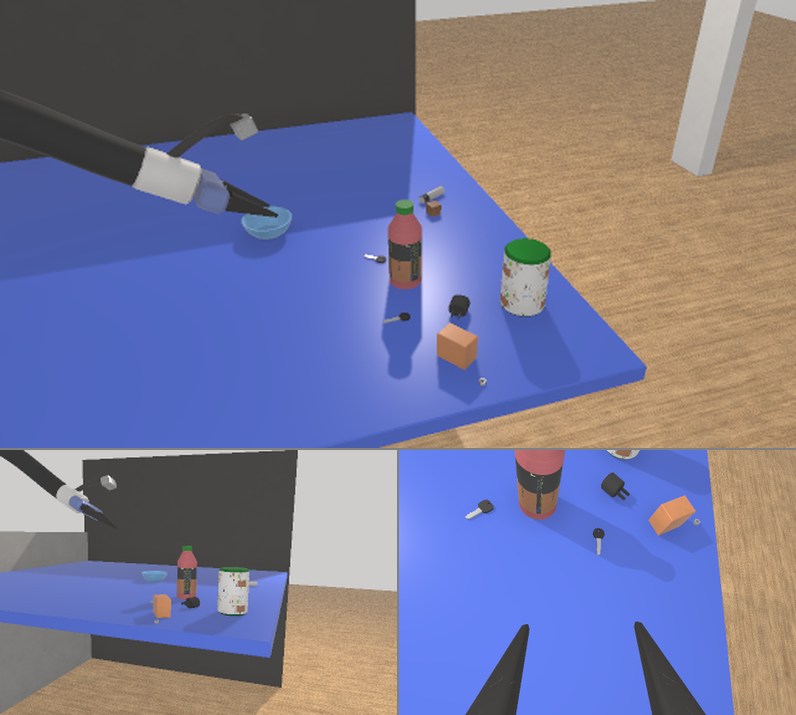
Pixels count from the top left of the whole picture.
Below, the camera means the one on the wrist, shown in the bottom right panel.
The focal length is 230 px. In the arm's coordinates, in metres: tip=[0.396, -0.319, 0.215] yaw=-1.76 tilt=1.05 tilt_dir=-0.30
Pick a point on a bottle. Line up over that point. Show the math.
Bottle: pixel (539, 474)
Going straight down, the gripper lands at: (550, 648)
Error right in the picture ≈ -0.024 m
Error up in the picture ≈ 0.193 m
Picture right, in the arm's axes = (cos(yaw), sin(yaw)) = (cos(-1.76), sin(-1.76)) = (-0.188, -0.982)
Picture up, in the arm's axes = (-sin(yaw), cos(yaw)) = (0.982, -0.188)
Move = error right × picture right + error up × picture up = -0.024 × (-0.188, -0.982) + 0.193 × (0.982, -0.188) = (0.194, -0.013) m
New position = tip + move = (0.396, -0.319) + (0.194, -0.013) = (0.590, -0.332) m
Distance to move = √(0.194² + (-0.013)²) = 0.194 m
Lined up already (within 0.02 m)? 0.194 ≥ 0.02, so no
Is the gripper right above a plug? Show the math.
Plug: pixel (614, 486)
Going straight down, the gripper lands at: (550, 648)
Error right in the picture ≈ 0.095 m
Error up in the picture ≈ 0.252 m
Picture right, in the arm's axes = (cos(yaw), sin(yaw)) = (cos(-1.76), sin(-1.76)) = (-0.188, -0.982)
Picture up, in the arm's axes = (-sin(yaw), cos(yaw)) = (0.982, -0.188)
Move = error right × picture right + error up × picture up = 0.095 × (-0.188, -0.982) + 0.252 × (0.982, -0.188) = (0.230, -0.141) m
New position = tip + move = (0.396, -0.319) + (0.230, -0.141) = (0.626, -0.460) m
Distance to move = √(0.230² + (-0.141)²) = 0.270 m
Lined up (within 0.02 m)? 0.270 ≥ 0.02, so no
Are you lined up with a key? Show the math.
Key: pixel (599, 538)
Going straight down, the gripper lands at: (550, 648)
Error right in the picture ≈ 0.073 m
Error up in the picture ≈ 0.167 m
Picture right, in the arm's axes = (cos(yaw), sin(yaw)) = (cos(-1.76), sin(-1.76)) = (-0.188, -0.982)
Picture up, in the arm's axes = (-sin(yaw), cos(yaw)) = (0.982, -0.188)
Move = error right × picture right + error up × picture up = 0.073 × (-0.188, -0.982) + 0.167 × (0.982, -0.188) = (0.150, -0.103) m
New position = tip + move = (0.396, -0.319) + (0.150, -0.103) = (0.546, -0.422) m
Distance to move = √(0.150² + (-0.103)²) = 0.182 m
Lined up (within 0.02 m)? 0.182 ≥ 0.02, so no
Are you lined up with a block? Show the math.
Block: pixel (671, 515)
Going straight down, the gripper lands at: (550, 648)
Error right in the picture ≈ 0.176 m
Error up in the picture ≈ 0.194 m
Picture right, in the arm's axes = (cos(yaw), sin(yaw)) = (cos(-1.76), sin(-1.76)) = (-0.188, -0.982)
Picture up, in the arm's axes = (-sin(yaw), cos(yaw)) = (0.982, -0.188)
Move = error right × picture right + error up × picture up = 0.176 × (-0.188, -0.982) + 0.194 × (0.982, -0.188) = (0.157, -0.209) m
New position = tip + move = (0.396, -0.319) + (0.157, -0.209) = (0.553, -0.528) m
Distance to move = √(0.157² + (-0.209)²) = 0.261 m
Lined up (within 0.02 m)? 0.261 ≥ 0.02, so no
